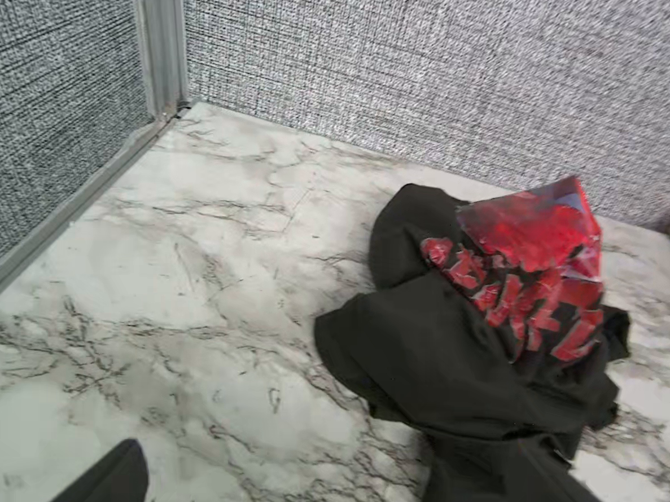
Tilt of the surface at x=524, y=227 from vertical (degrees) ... 48 degrees
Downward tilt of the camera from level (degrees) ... 44 degrees
